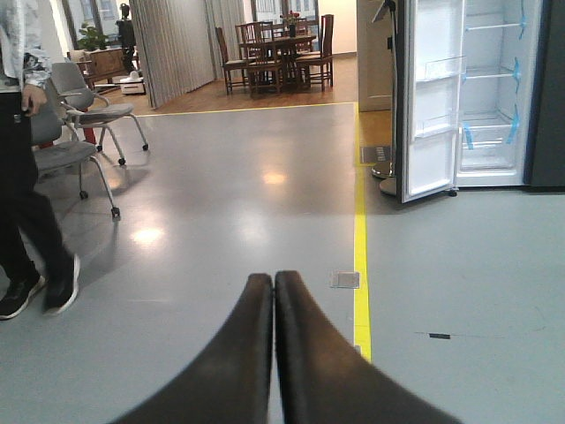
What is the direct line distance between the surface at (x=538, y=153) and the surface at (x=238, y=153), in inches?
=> Best guess: 88.4 inches.
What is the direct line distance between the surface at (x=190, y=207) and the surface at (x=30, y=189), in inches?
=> Best guess: 42.5 inches.
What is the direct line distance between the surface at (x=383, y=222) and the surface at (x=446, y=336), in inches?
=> Best guess: 34.4 inches.
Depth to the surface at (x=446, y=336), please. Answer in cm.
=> The surface at (x=446, y=336) sits about 143.3 centimetres away.
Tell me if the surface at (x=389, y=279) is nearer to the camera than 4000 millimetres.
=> Yes.
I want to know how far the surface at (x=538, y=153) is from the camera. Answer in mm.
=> It's roughly 2309 millimetres from the lens.
